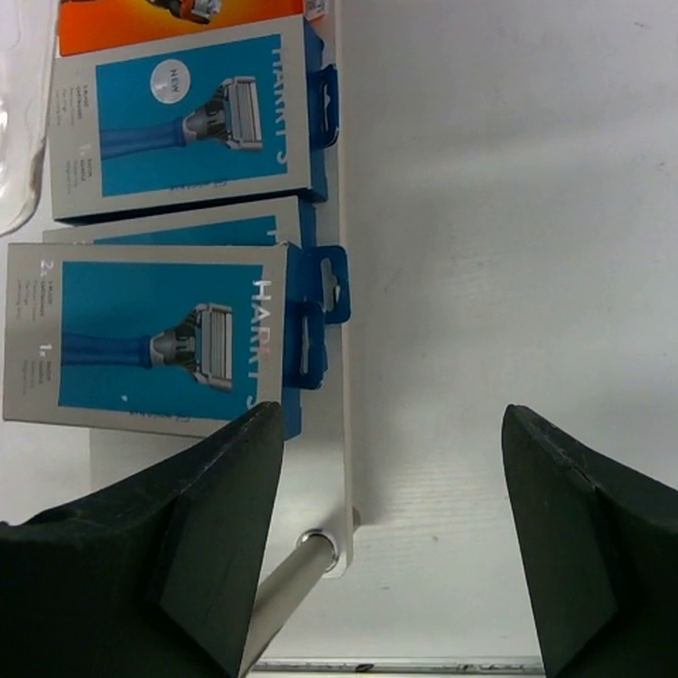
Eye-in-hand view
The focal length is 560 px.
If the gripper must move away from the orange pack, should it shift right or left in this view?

right

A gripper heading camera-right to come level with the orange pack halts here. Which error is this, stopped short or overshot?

overshot

